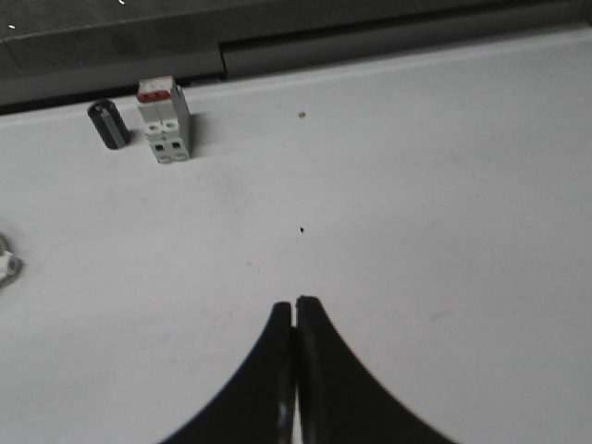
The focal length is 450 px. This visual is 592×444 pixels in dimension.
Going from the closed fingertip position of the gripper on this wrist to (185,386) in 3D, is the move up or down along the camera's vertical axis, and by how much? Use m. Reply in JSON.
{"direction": "down", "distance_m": 0.096}

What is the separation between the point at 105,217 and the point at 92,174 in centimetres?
7.2

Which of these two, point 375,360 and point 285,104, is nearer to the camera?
point 375,360

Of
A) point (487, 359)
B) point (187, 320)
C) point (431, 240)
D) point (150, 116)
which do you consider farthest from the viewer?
point (150, 116)

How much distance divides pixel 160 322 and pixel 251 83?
33.3 cm

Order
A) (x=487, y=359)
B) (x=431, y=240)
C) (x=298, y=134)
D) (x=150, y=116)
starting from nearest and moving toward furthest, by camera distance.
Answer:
(x=487, y=359)
(x=431, y=240)
(x=150, y=116)
(x=298, y=134)

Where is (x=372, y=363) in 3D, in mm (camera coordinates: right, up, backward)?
(58, -111, -333)

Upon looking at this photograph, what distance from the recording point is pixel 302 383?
94 mm

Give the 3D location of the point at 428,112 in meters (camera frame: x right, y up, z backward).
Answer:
(0.153, 0.111, -0.514)

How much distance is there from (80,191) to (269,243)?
22.3 centimetres

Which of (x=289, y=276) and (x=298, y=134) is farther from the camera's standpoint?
(x=298, y=134)

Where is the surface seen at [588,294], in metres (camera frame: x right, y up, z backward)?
(0.225, -0.064, -0.350)

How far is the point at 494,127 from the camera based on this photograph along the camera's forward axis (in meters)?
0.487

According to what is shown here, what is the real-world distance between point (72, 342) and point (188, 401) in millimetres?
114

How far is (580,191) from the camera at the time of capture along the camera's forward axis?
1.374 feet

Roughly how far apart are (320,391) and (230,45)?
0.553 meters

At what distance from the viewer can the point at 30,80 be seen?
1.834 ft

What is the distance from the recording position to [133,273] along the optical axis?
0.408 metres

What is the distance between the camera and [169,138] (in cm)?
47.5

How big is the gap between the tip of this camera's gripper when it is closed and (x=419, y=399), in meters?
0.234

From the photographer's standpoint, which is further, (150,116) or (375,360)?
(150,116)

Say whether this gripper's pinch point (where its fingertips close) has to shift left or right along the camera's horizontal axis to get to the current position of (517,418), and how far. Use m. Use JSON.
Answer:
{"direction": "right", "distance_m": 0.143}

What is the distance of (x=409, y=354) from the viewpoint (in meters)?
0.334

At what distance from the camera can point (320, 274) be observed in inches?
15.27

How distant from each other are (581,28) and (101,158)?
0.621 meters

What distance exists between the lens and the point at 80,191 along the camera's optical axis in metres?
0.485

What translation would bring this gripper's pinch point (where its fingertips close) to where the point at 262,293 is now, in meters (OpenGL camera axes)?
(-0.029, -0.037, -0.264)
